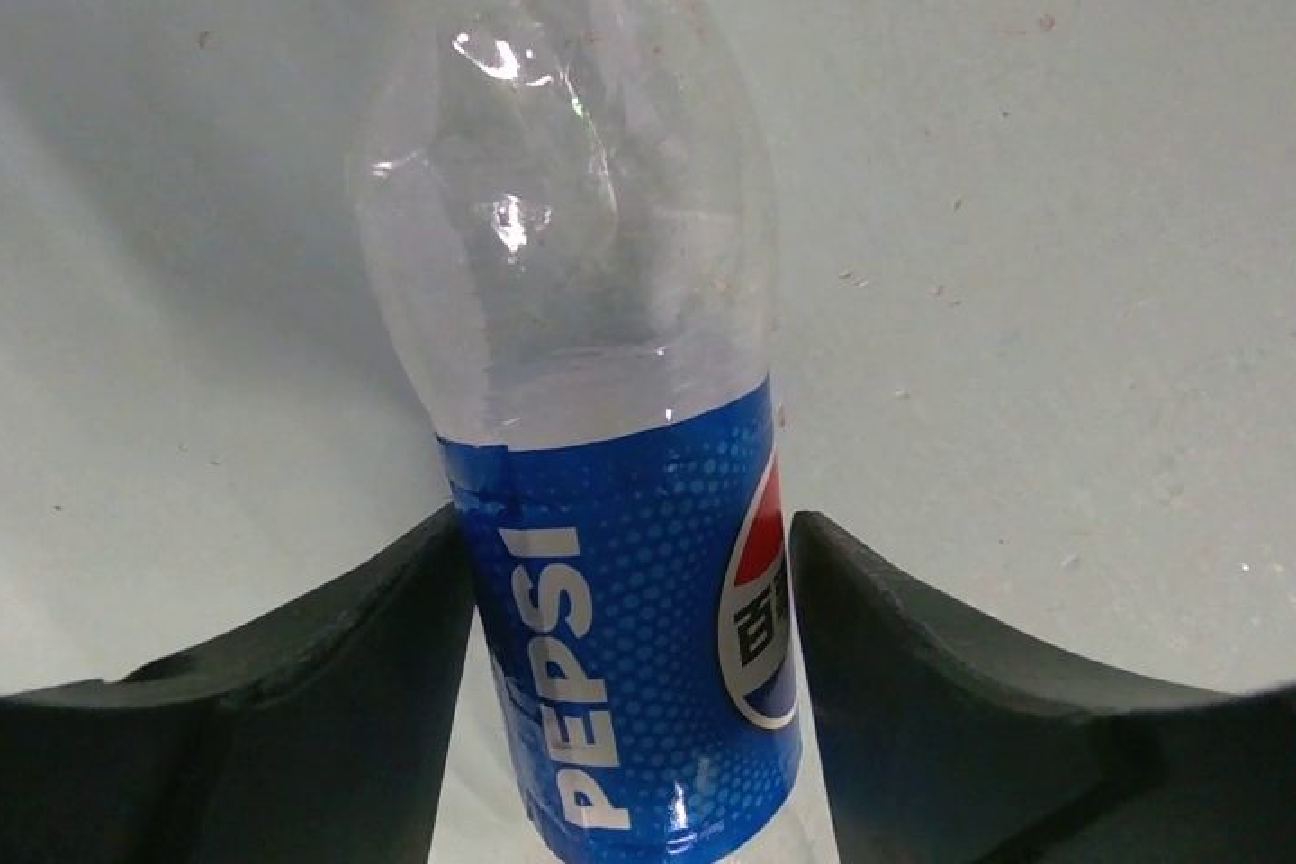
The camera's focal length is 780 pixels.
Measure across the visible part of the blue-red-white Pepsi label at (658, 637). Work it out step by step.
Real span ≈ 4.8 cm
Edges: (495, 667), (789, 614)
Apparent span = √((789 − 495)² + (667 − 614)²) = 299 px
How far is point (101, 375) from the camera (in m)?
0.18
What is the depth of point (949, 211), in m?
0.15
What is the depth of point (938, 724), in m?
0.08
